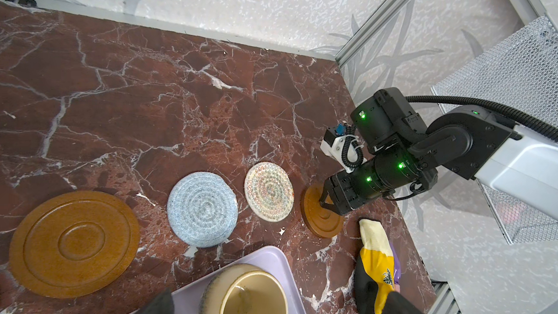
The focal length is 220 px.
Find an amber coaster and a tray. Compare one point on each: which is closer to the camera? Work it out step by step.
Amber coaster: pixel (74, 244), depth ≈ 24.6 cm
Tray: pixel (267, 258), depth ≈ 36.4 cm
Depths: 24.6 < 36.4
Closer to the camera: amber coaster
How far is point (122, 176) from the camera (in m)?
0.29
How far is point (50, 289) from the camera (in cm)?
22.2
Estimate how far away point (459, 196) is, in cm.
57.5
